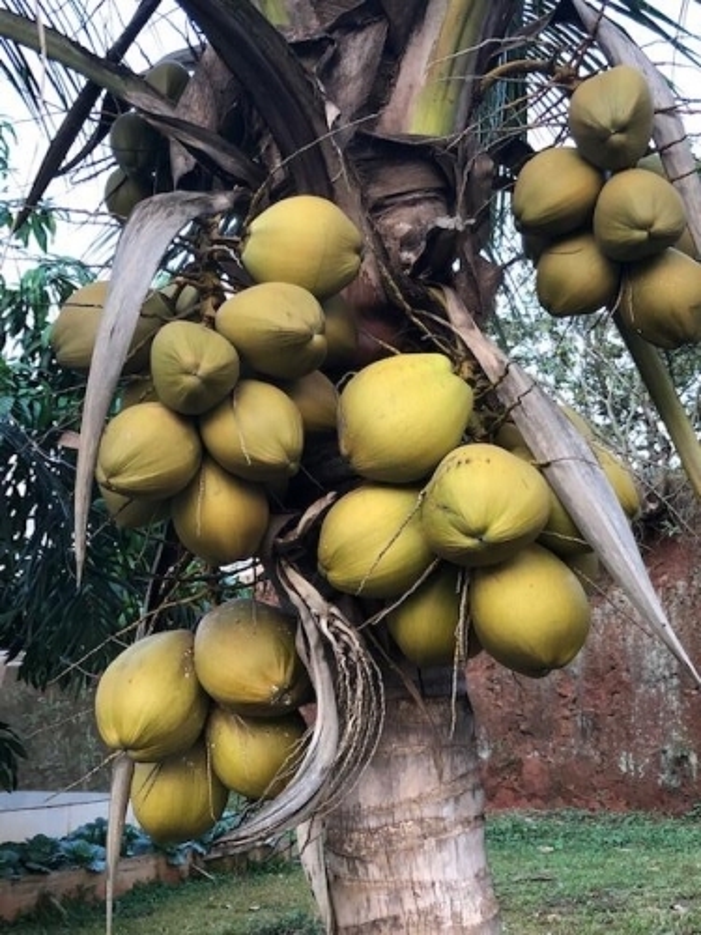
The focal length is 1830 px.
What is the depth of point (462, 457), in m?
2.913
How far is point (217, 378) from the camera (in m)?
2.876
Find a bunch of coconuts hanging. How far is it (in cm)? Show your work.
Pixel: (206, 715)
Edge pixels: (139, 821), (275, 606)
Size in the image = √((275 - 139)² + (821 - 606)²) = 254 px
Physical size ≈ 42.5 cm
Distance from the camera = focal length × physical size / size in the image = 1830 × 42.5 / 254 = 306.2 cm
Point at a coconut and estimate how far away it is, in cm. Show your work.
Pixel: (152, 698)
Edge pixels: (133, 758), (172, 631)
Size in the image = √((172 - 133)² + (758 - 631)²) = 133 px
Physical size ≈ 22.1 cm
Distance from the camera = focal length × physical size / size in the image = 1830 × 22.1 / 133 = 304.1 cm
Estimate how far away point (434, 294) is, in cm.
320.2
